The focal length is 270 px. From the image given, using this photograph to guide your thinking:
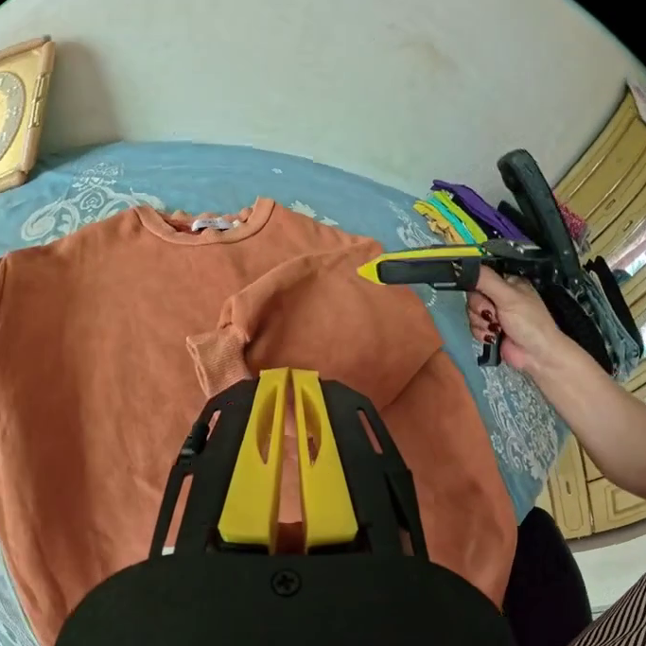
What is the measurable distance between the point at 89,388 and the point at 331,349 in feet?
0.826

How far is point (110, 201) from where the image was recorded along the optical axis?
31.6 cm

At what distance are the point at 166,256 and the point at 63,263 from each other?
0.131m

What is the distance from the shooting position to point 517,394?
0.499m

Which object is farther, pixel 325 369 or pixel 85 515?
pixel 325 369

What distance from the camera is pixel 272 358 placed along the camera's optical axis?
0.261m

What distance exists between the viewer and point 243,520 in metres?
0.052

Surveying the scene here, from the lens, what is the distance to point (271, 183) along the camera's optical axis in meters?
0.513

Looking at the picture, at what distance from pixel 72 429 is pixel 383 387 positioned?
31.7cm

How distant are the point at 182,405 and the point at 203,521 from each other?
0.178 metres

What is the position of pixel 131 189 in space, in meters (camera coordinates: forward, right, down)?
(0.349, -0.302, -0.244)

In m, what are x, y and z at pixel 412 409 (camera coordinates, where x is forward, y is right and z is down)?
(0.305, 0.113, 0.100)

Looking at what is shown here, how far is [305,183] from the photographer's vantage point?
574 millimetres

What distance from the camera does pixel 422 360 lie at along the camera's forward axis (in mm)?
343

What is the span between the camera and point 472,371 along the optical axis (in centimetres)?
44.6

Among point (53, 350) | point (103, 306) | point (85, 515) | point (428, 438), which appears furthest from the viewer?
point (428, 438)

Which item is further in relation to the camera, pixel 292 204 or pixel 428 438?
pixel 292 204

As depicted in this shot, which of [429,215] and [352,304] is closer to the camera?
[352,304]

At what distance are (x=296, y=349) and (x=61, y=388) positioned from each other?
0.237 meters

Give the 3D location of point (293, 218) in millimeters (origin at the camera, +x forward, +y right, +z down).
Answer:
(421, -43, -170)

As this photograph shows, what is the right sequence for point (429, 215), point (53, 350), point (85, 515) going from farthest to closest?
1. point (429, 215)
2. point (53, 350)
3. point (85, 515)

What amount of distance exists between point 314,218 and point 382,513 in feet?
1.638

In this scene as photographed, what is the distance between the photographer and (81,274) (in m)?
0.224
